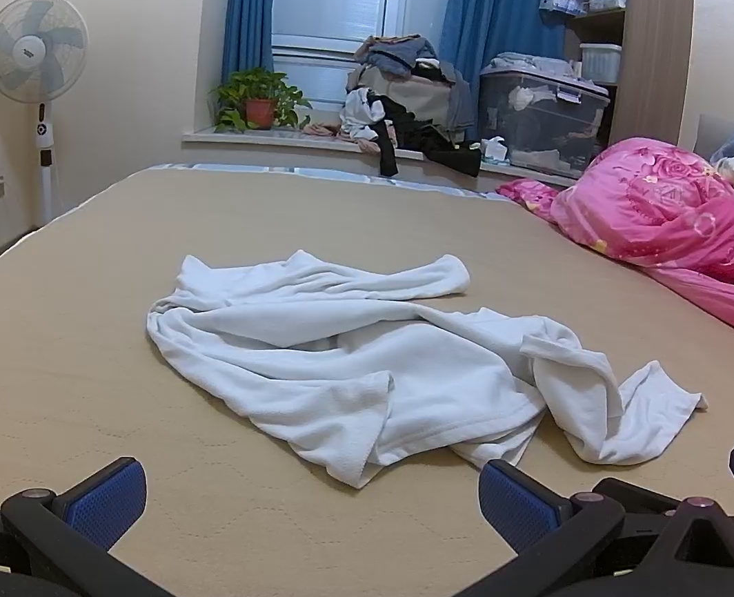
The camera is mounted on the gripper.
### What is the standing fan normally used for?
cooling by blowing air

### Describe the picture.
A crumpled white garment lies on a tan bed in front of two gripper arms, with a fan, a potted plant, piled clothes and pink bedding around it.

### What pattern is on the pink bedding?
a floral pattern

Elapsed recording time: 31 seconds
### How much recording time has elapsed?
31 seconds

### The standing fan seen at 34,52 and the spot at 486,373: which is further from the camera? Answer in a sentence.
The standing fan seen at 34,52 sits farther back.

